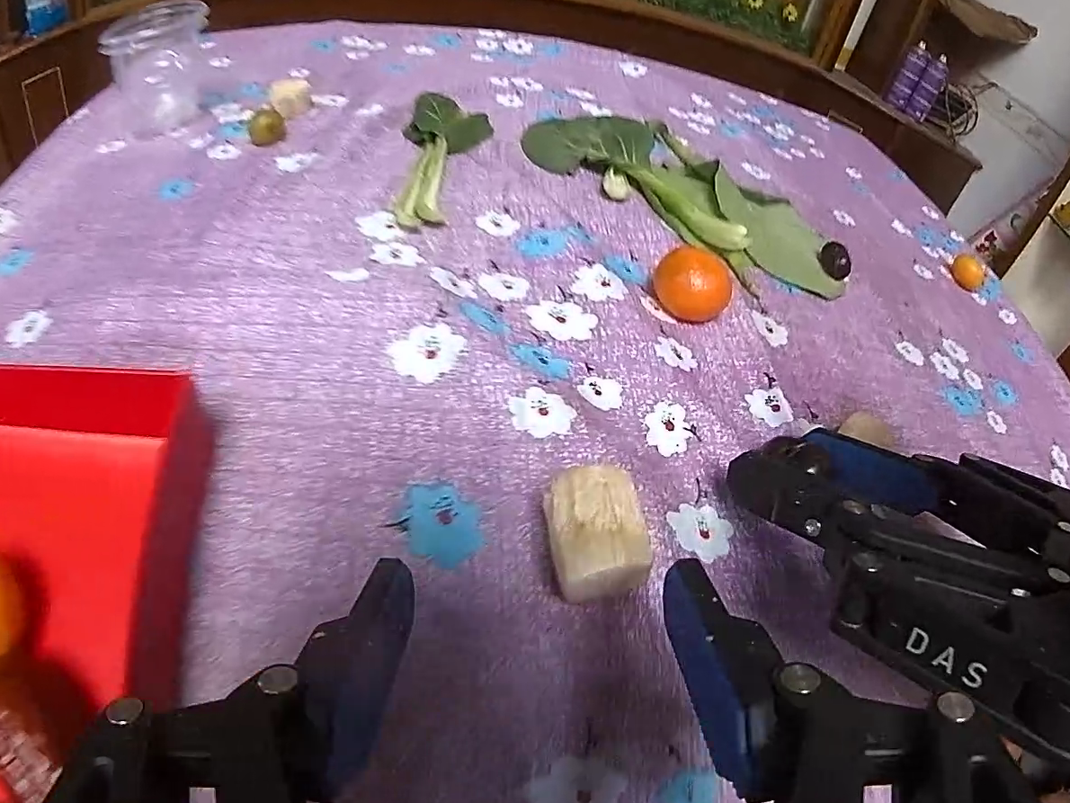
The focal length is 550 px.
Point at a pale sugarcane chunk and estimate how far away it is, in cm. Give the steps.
Pixel: (596, 536)
Edge pixels: (586, 465), (609, 598)
Span in the image = √((609 − 586)² + (598 − 465)²) = 135 px
True span ≈ 3.7 cm
Depth = focal length × true span / span in the image = 550 × 3.7 / 135 = 15.1 cm
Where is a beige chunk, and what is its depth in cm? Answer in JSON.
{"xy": [290, 97], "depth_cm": 28.2}
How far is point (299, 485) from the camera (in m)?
0.156
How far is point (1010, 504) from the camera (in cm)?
12.6
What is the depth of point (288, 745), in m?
0.058
